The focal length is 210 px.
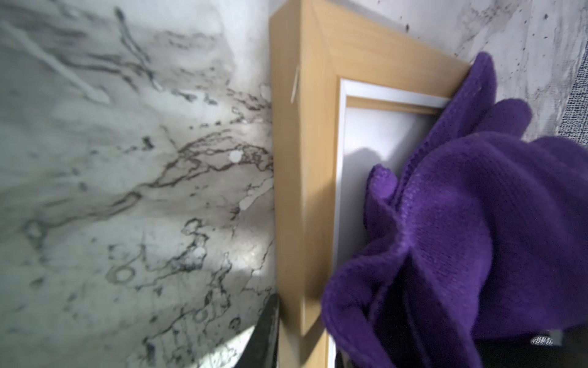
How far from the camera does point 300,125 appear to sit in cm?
6.4

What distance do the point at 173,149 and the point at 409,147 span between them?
0.358 ft

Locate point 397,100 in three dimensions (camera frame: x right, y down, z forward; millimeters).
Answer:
(44, -34, 90)

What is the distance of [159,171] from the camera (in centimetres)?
6.1

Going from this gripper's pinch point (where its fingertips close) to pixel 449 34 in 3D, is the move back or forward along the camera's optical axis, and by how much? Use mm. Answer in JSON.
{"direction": "forward", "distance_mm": 38}

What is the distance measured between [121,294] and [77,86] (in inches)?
2.16

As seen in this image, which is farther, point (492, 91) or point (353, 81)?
point (492, 91)

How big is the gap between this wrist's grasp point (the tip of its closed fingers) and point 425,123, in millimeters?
110

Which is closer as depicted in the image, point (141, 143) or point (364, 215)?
point (141, 143)

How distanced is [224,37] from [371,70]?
0.172 feet

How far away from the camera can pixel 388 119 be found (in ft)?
0.32

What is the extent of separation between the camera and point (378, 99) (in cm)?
8.4

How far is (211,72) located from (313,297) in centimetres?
7.9

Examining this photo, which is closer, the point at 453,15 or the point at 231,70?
the point at 231,70

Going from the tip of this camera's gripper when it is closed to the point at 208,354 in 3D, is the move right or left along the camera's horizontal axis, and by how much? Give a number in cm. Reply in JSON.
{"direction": "left", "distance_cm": 3.5}

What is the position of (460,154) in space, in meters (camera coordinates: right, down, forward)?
(0.068, -0.012, 0.087)

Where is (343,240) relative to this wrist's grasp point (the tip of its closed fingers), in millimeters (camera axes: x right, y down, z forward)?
(22, -26, 1)

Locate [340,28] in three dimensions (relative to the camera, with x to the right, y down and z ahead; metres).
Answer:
(0.014, -0.047, 0.066)

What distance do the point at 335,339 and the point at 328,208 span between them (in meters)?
0.04

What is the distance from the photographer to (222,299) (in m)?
0.08

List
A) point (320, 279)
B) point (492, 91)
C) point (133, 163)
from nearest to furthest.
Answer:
point (133, 163) → point (320, 279) → point (492, 91)

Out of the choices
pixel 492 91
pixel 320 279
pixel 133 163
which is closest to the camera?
pixel 133 163

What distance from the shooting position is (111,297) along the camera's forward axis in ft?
0.20

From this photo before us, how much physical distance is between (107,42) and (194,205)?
0.04 metres

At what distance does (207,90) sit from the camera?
0.06 m

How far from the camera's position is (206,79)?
63mm

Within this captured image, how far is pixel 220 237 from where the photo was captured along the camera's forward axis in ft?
0.25
